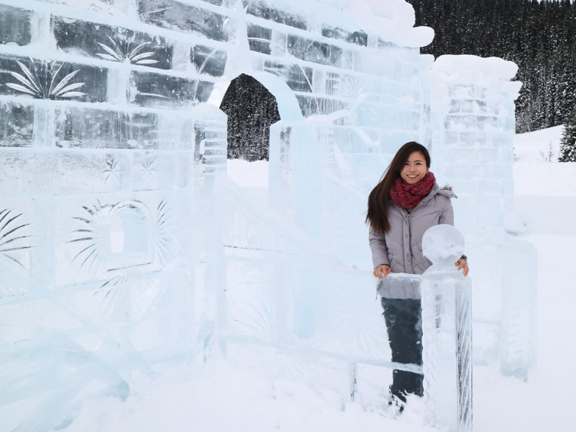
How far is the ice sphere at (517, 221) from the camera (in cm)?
358.4
